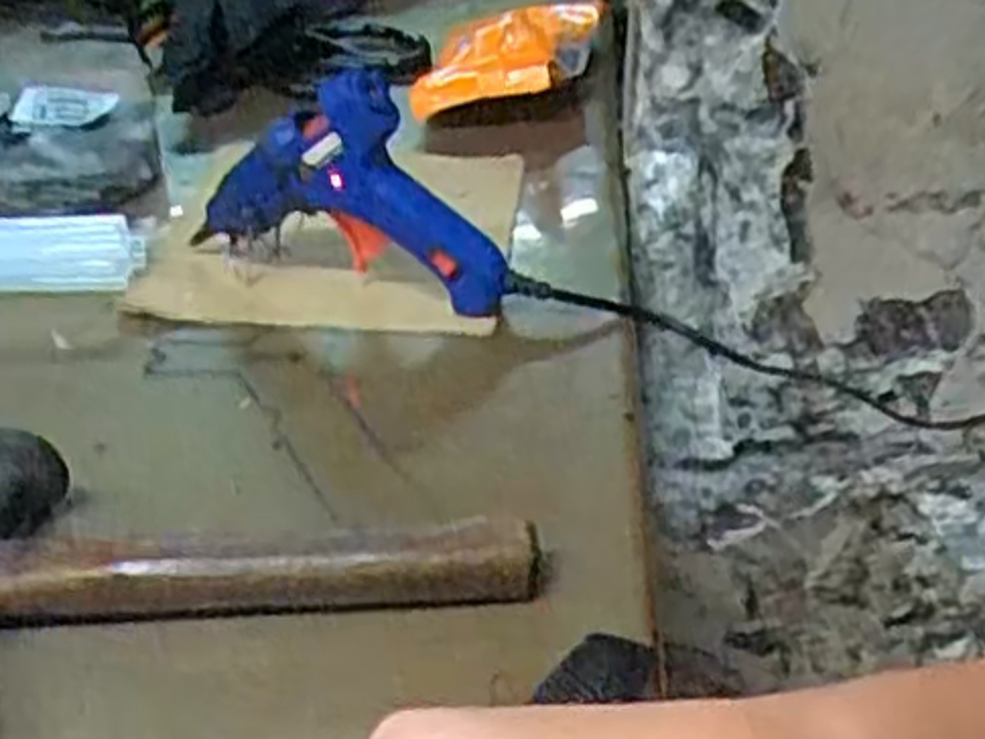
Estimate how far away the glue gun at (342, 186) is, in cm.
50.1
